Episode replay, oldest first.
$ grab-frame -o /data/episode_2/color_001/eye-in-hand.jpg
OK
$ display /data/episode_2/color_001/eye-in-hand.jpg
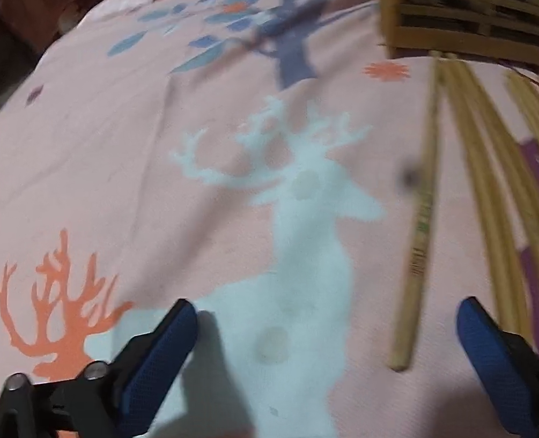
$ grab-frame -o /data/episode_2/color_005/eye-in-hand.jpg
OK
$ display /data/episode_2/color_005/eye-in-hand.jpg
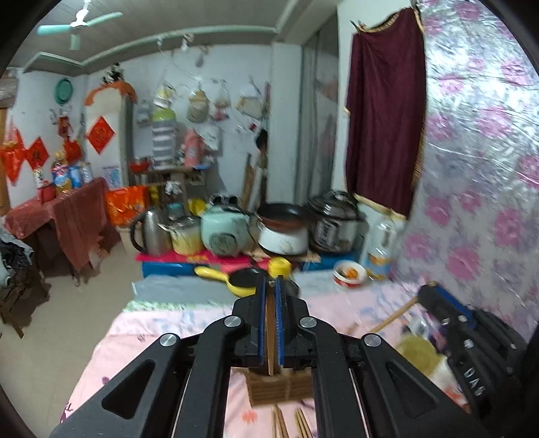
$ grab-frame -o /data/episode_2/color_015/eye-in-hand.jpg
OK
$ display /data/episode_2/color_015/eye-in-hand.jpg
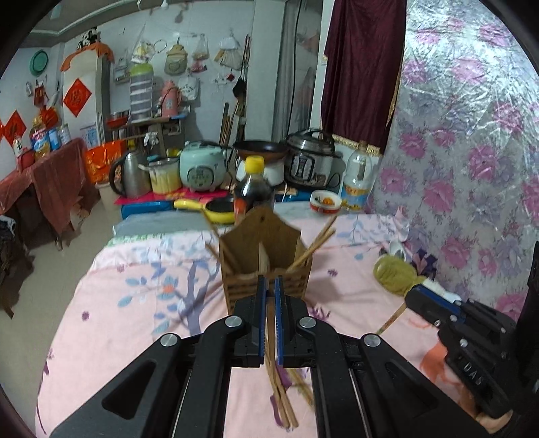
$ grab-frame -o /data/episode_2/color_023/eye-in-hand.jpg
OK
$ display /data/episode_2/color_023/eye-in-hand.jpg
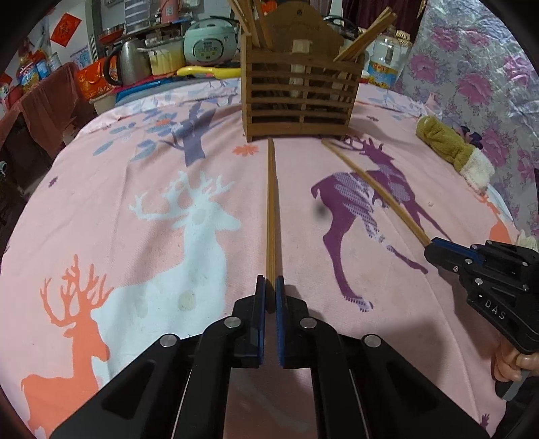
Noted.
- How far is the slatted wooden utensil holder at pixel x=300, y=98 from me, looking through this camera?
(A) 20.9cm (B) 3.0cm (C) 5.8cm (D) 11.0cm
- A
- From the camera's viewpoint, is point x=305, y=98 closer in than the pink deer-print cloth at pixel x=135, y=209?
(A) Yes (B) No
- B
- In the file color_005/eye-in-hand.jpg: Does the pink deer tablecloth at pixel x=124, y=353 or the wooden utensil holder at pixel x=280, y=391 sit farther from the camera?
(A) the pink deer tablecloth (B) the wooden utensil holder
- A
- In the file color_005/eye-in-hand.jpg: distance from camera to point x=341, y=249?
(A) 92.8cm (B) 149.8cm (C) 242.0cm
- A
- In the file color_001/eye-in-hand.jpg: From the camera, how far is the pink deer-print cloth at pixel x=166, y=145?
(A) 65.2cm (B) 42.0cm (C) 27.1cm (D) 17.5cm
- D
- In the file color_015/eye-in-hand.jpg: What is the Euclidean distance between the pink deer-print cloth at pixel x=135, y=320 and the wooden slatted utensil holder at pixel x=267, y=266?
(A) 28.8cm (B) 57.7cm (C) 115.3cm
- A
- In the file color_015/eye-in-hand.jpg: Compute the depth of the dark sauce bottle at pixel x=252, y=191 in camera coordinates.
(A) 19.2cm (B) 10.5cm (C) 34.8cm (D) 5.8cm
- C
